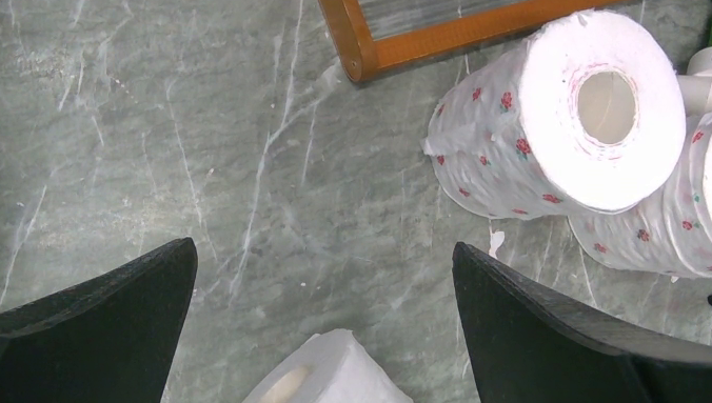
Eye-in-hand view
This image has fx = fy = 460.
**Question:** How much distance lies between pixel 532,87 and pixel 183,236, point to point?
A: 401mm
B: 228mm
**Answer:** B

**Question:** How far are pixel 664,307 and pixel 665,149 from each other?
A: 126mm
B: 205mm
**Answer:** B

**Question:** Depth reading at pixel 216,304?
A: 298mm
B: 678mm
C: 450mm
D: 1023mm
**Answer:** A

